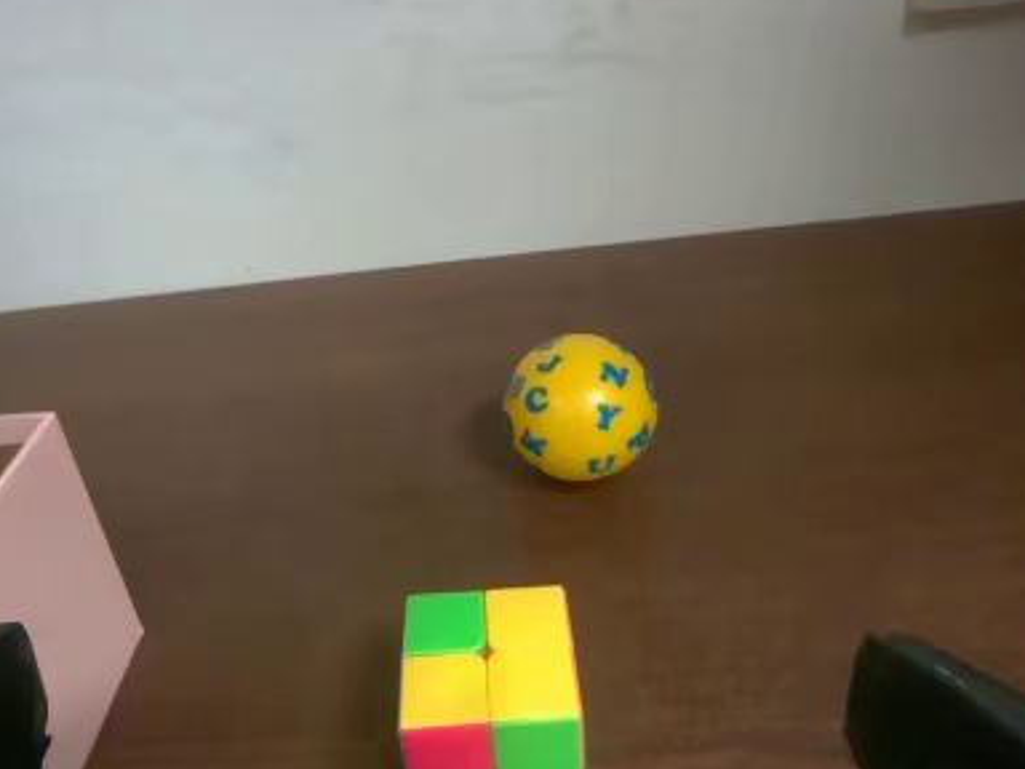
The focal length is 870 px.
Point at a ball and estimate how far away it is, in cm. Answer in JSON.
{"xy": [580, 396], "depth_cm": 35.6}
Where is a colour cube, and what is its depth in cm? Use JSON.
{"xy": [492, 703], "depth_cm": 23.3}
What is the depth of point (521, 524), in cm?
37.4
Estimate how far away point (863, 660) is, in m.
0.094
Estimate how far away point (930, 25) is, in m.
0.565
